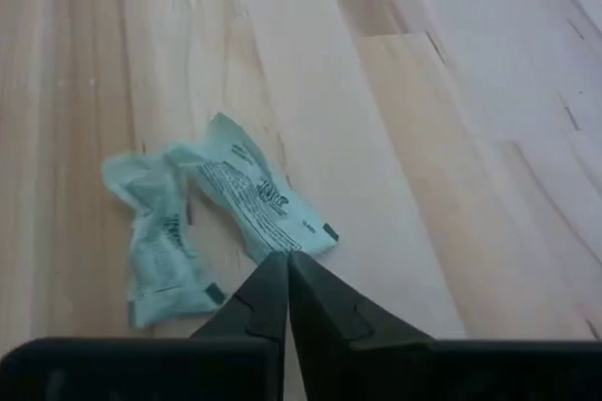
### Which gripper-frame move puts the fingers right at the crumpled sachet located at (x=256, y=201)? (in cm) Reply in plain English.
The crumpled sachet located at (x=256, y=201) is 0.9 cm to the left, 1.4 cm up and 1.7 cm forward.

